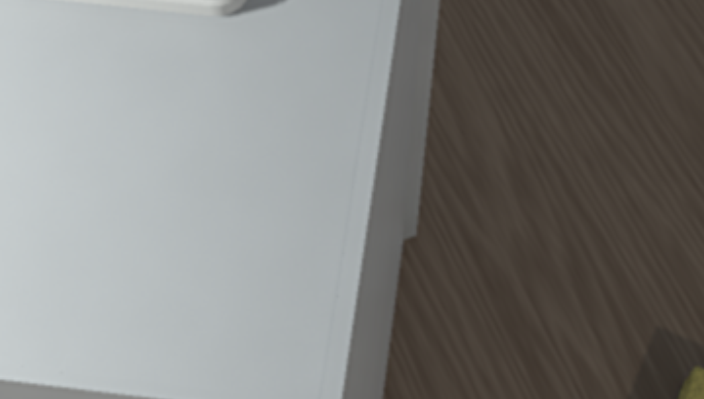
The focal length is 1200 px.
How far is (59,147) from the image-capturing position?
1.162 ft

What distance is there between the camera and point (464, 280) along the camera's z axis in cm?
85.0

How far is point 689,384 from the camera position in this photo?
77.7 cm

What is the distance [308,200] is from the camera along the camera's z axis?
34.6 centimetres
